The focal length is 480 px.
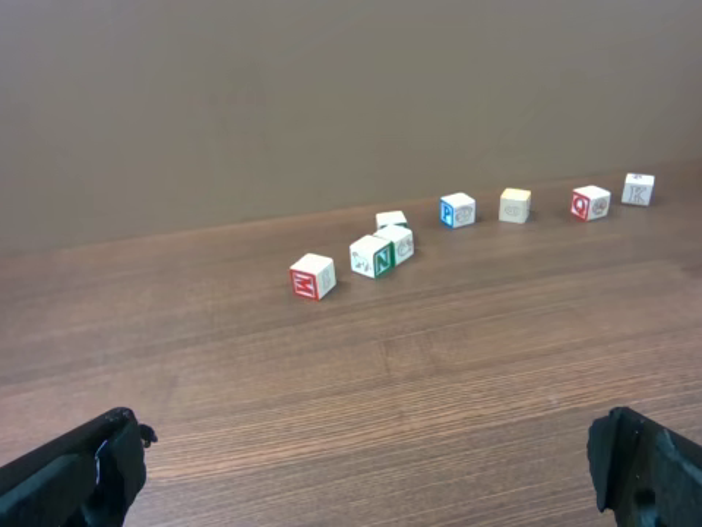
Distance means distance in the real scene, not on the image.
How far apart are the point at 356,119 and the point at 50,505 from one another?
543mm

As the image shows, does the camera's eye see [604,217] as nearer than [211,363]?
No

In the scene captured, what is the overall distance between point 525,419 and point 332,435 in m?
0.126

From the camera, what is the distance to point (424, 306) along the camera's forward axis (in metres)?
0.420

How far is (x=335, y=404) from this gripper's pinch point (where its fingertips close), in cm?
24.5

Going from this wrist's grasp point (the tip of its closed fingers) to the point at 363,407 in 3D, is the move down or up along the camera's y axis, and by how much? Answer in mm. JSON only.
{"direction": "down", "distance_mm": 65}

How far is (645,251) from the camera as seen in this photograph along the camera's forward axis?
1.520ft

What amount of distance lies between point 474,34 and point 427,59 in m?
0.060

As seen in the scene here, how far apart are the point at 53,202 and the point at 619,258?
25.00 inches

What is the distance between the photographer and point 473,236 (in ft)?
1.717

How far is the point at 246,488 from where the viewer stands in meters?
0.282

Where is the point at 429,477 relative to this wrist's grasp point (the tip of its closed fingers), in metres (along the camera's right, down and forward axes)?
(0.042, 0.091, 0.179)

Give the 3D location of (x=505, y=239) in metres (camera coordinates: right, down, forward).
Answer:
(0.170, -0.026, 0.513)

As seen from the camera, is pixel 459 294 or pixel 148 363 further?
pixel 459 294

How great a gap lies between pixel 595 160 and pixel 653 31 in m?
0.165

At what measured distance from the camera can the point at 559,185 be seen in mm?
627

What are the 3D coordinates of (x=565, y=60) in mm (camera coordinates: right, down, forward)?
(263, -248, 566)

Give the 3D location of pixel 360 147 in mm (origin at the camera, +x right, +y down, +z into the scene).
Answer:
(12, -144, 589)

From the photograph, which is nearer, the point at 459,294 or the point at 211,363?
the point at 211,363

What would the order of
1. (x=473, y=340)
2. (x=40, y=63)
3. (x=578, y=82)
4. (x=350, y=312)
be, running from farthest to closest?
(x=578, y=82) > (x=40, y=63) > (x=350, y=312) > (x=473, y=340)

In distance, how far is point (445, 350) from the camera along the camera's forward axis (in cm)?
36.7

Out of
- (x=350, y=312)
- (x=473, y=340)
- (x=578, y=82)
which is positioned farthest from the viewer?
(x=578, y=82)

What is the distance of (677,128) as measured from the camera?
2.061 ft

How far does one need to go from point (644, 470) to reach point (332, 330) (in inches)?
13.10

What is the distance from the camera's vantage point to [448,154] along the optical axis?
60.7cm

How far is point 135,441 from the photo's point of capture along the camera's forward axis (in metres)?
0.096

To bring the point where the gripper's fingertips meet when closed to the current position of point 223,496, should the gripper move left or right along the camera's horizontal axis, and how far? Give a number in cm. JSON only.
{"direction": "left", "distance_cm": 7.8}
